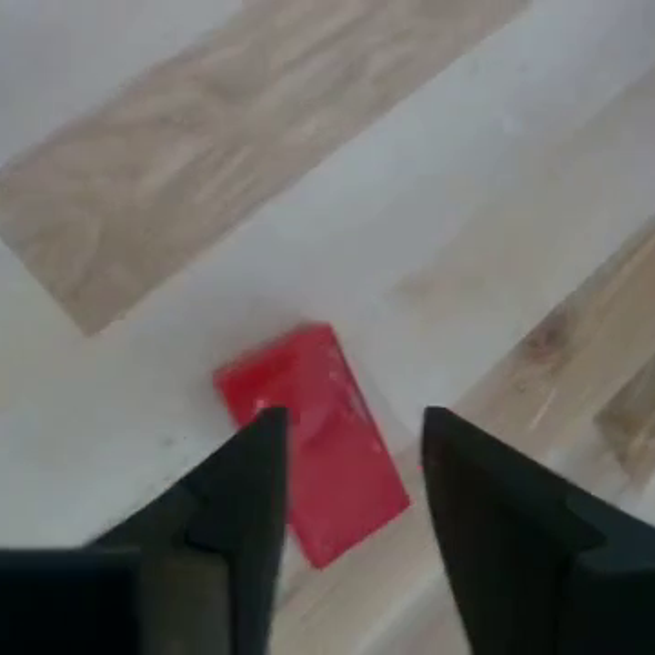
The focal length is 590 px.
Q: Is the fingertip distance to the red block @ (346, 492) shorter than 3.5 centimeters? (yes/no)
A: no
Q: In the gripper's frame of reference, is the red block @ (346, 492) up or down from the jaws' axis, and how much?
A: down by 4.6 centimeters
